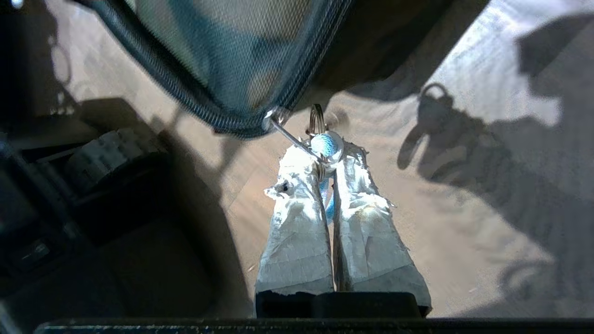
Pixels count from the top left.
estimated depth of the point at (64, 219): 12.9 in
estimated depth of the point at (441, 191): 11.2 in
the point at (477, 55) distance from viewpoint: 9.1 in
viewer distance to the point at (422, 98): 10.3 in
